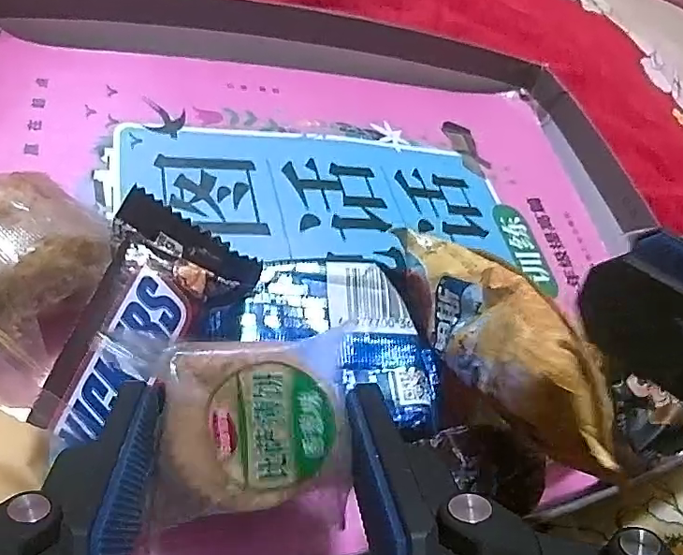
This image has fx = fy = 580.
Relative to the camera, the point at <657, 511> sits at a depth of 18 cm.
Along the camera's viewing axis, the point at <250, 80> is 24 cm out.
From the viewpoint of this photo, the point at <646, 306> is 10 cm away.
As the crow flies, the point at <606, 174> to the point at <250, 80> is 19 cm.
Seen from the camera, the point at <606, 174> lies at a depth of 28 cm.
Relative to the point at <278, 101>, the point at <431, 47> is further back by 4 cm.
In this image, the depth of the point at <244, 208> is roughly 20 cm.
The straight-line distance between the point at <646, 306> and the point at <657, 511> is 14 cm.
